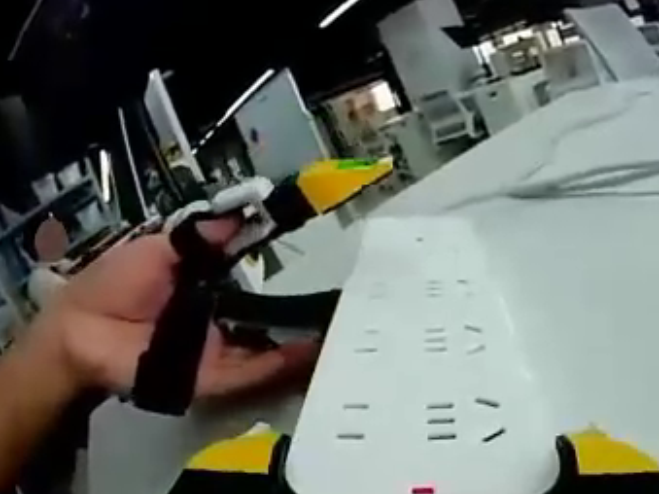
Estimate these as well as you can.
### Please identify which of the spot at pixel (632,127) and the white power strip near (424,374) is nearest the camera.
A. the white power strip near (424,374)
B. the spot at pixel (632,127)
A. the white power strip near (424,374)

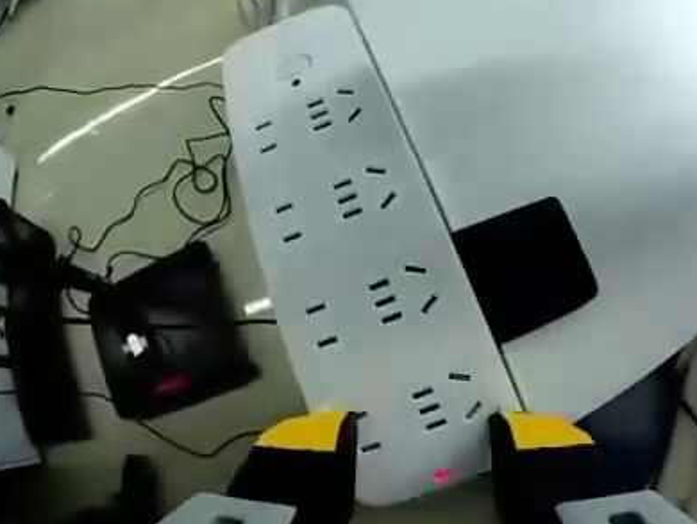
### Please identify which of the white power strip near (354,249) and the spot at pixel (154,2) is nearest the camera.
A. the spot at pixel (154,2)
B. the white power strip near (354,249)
B. the white power strip near (354,249)

